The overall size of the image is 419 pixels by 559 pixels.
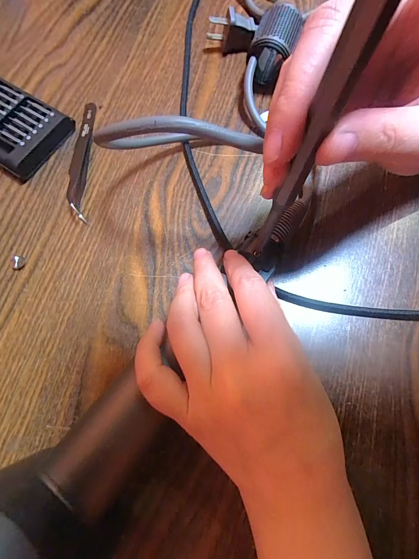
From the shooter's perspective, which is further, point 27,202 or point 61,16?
point 61,16

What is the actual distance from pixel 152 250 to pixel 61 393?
0.371ft

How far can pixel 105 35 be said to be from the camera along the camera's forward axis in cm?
26.8

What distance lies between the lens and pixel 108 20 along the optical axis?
0.899 feet

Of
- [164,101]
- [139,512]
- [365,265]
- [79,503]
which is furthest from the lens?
[164,101]

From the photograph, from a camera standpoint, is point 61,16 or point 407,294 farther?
point 61,16

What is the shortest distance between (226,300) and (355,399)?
0.116 m

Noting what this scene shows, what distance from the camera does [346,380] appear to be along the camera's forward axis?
18.1 cm

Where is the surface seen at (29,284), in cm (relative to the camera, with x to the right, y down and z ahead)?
(-13.0, 0.4, 20.2)

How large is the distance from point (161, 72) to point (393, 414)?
0.327m

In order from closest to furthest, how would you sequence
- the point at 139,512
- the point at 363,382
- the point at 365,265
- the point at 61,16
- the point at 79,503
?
the point at 79,503 → the point at 139,512 → the point at 363,382 → the point at 365,265 → the point at 61,16

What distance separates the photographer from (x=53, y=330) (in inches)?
7.57

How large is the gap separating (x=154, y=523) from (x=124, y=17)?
41.7 centimetres

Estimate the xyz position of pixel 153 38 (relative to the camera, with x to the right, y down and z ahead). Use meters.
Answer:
(-0.053, -0.231, 0.267)

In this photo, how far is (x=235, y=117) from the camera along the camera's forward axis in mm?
239

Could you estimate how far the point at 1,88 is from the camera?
0.782ft

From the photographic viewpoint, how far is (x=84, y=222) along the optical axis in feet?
0.705

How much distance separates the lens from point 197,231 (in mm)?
212

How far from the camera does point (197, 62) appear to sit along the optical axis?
25.7 centimetres

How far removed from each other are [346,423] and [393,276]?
0.346ft

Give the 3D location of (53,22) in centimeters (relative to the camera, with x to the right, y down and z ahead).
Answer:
(-15.4, -25.3, 27.4)

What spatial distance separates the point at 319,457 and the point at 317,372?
7.2 centimetres
